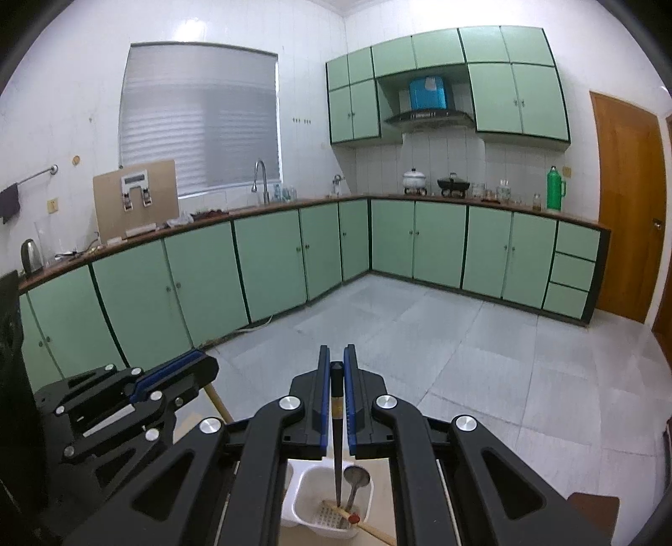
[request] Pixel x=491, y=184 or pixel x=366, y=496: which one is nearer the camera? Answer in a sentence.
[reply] Of pixel x=491, y=184 and pixel x=366, y=496, the one in front from the camera's view is pixel x=366, y=496.
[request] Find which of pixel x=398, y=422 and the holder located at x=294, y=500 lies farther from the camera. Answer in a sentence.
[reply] Depth comparison of pixel x=398, y=422 and the holder located at x=294, y=500: the farther is the holder located at x=294, y=500.
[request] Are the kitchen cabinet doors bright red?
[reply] No, the cabinet doors are pale green.
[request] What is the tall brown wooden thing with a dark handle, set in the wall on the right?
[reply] Door
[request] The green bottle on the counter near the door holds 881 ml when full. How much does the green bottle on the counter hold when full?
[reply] The green bottle holds 881 ml when full.
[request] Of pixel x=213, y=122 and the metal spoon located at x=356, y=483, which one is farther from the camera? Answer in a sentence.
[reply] Ranking the metal spoon located at x=356, y=483 and pixel x=213, y=122 by depth, the farther comes out as pixel x=213, y=122.
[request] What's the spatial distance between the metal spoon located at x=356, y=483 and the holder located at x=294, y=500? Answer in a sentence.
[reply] The distance from the metal spoon located at x=356, y=483 to the holder located at x=294, y=500 is 6.3 cm.
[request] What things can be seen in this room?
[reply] There are cabinets, a countertop, a covered window, a faucet, pots, a range hood, a flask-like bottle, a kettle, a door, and a white basket with utensils behind a black gripper.
